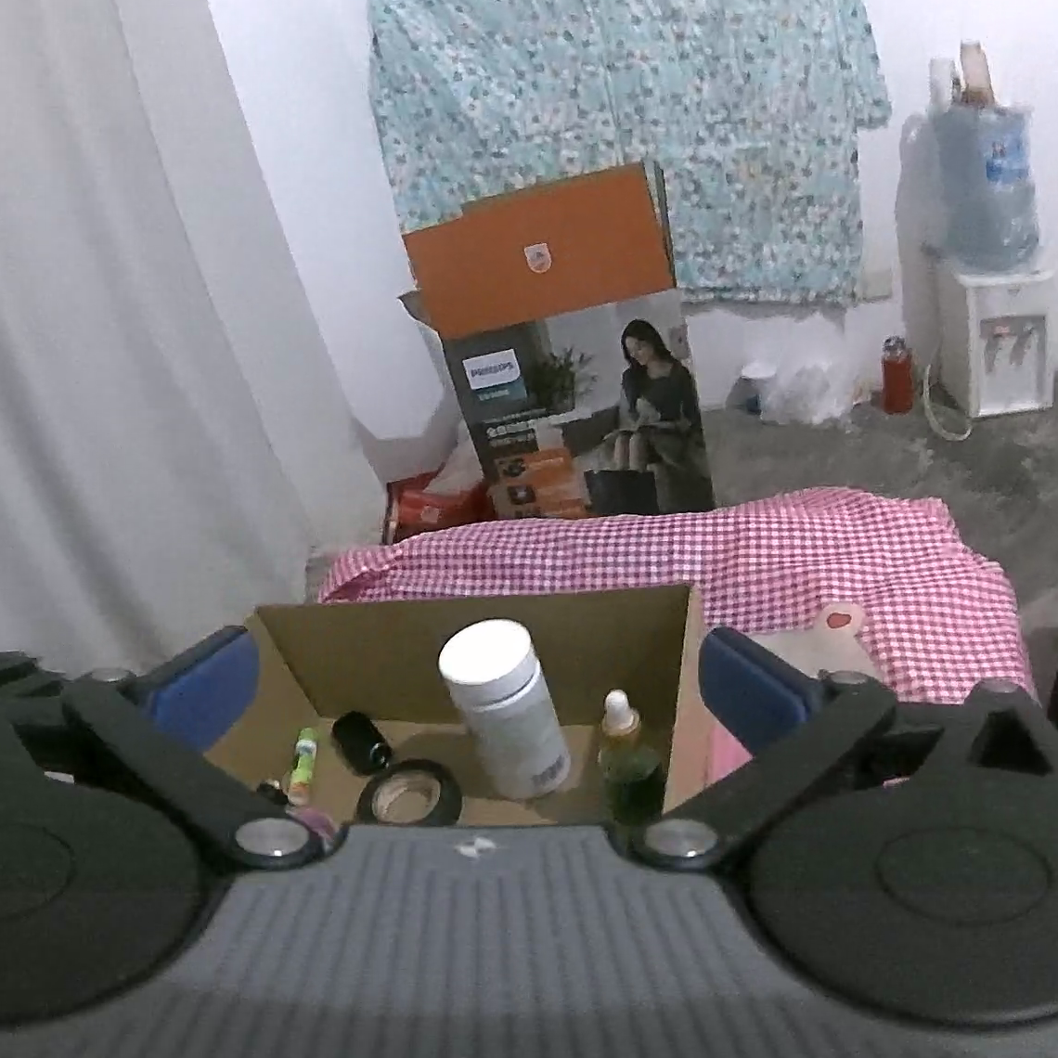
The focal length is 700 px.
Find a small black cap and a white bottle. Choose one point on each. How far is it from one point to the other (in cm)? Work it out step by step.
Small black cap: at (361, 741), depth: about 47.0 cm
White bottle: at (505, 708), depth: about 36.4 cm
Difference across the image: about 11.7 cm
Depth difference = 47.0 - 36.4 = 10.6 cm
Distance = sqrt(difference across the image^2 + depth difference^2) = sqrt(11.7^2 + 10.6^2) = 15.8 cm
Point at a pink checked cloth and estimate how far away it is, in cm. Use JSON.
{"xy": [793, 555], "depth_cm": 51.0}
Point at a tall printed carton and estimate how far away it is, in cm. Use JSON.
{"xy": [561, 351], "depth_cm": 122.8}
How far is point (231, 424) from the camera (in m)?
1.539
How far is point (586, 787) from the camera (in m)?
0.393
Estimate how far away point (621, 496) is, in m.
1.340
